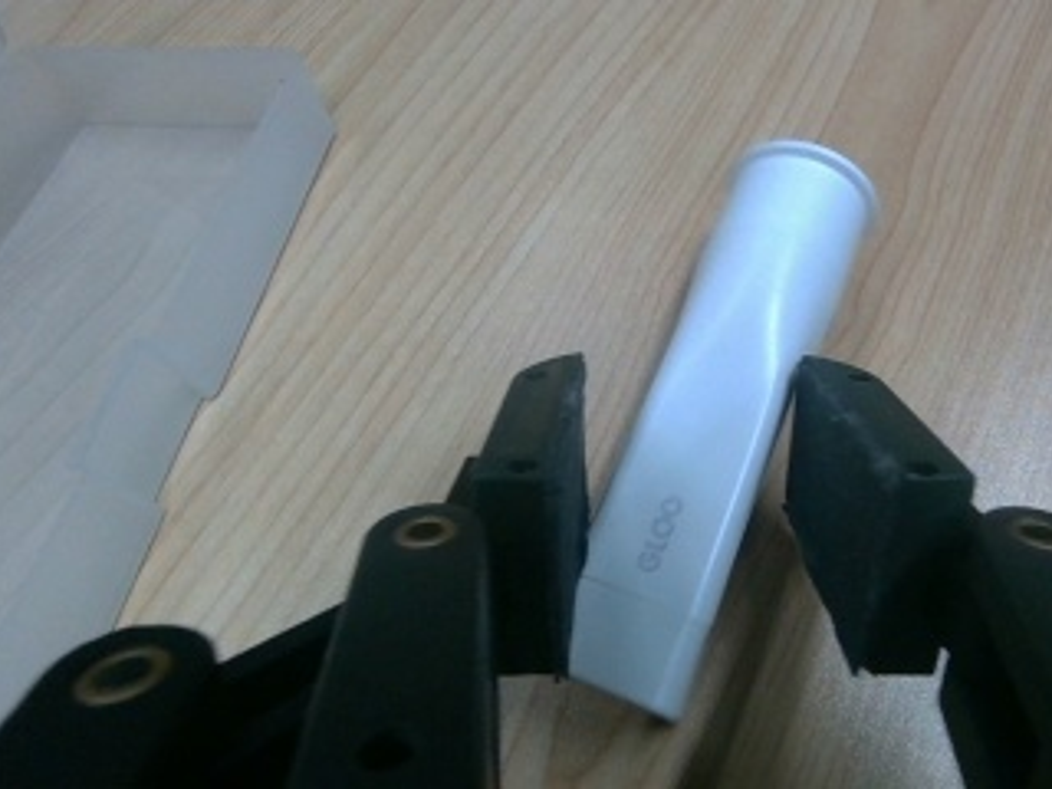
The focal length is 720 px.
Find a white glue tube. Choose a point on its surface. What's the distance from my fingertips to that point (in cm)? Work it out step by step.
Where the fingertips would meet: at (685, 442), depth ≈ 11.4 cm
White glue tube: at (800, 208), depth ≈ 10.9 cm
Ahead = object depth − fingertip depth = 10.9 − 11.4 = -0.5 cm
Right of the fingertips ≈ 1.7 cm
Down from the fingertips ≈ -3.6 cm
Total distance = √(ahead² + right² + down²) = √((-0.5)² + 1.7² + (-3.6)²) = 4.0 cm
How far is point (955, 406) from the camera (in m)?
0.12
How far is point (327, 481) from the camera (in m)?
0.12
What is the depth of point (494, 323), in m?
0.14
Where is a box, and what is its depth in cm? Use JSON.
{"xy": [123, 159], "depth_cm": 16.9}
